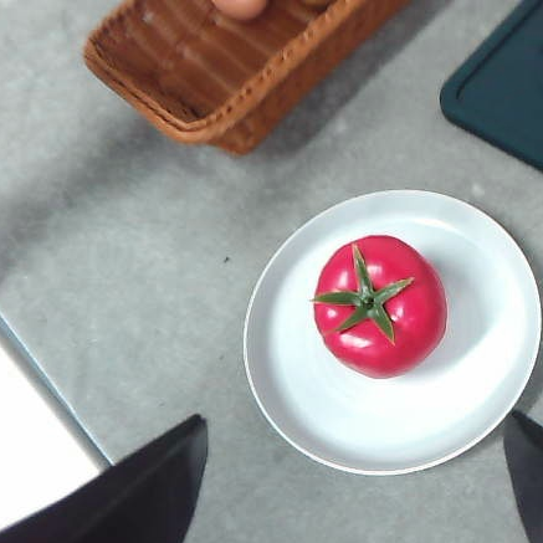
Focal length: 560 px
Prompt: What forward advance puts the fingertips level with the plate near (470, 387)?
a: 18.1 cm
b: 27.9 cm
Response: a

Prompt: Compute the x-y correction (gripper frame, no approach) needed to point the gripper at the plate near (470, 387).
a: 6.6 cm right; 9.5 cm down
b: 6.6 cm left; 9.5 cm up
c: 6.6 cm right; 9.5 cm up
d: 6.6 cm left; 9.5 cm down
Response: a

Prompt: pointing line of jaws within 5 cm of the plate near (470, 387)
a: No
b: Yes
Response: a

